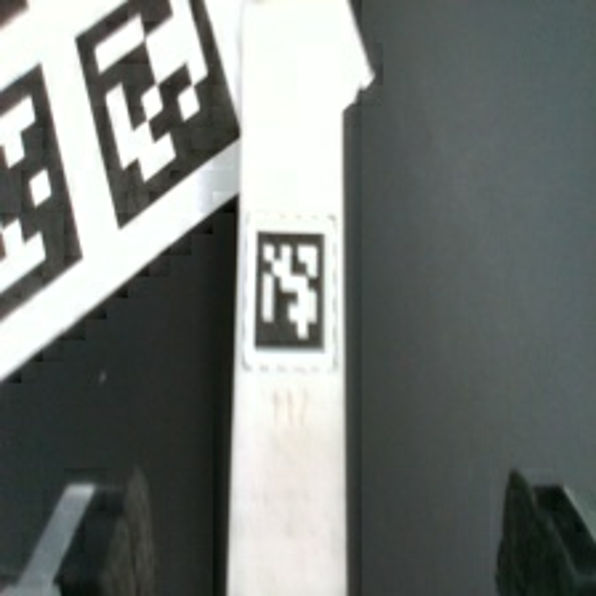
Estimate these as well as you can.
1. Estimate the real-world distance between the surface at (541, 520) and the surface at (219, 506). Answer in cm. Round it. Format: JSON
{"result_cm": 10}
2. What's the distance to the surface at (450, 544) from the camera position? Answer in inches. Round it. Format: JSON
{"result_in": 5}
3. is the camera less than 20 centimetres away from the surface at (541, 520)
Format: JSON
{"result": true}
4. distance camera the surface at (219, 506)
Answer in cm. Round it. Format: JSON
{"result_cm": 14}
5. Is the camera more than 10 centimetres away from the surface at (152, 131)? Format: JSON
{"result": true}
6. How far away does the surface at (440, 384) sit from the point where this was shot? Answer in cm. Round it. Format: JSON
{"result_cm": 15}
